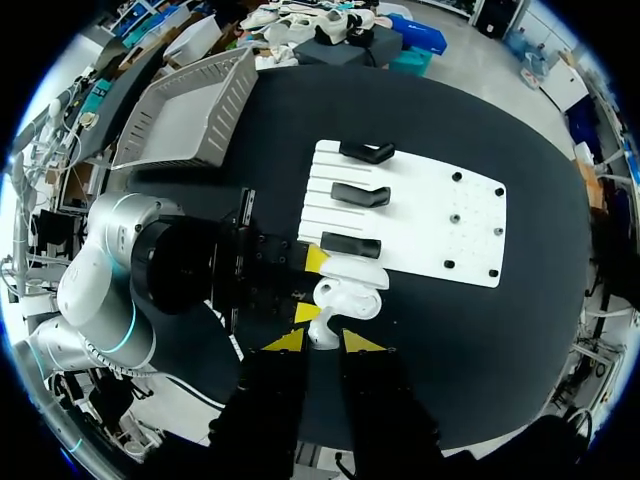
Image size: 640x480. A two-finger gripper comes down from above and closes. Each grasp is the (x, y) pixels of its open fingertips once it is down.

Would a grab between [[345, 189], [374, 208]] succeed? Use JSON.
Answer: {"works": false, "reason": "too_narrow"}

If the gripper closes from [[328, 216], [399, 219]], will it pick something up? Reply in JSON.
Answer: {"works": false, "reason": "slips"}

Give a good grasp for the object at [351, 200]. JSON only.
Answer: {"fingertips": [[357, 215], [362, 182]]}

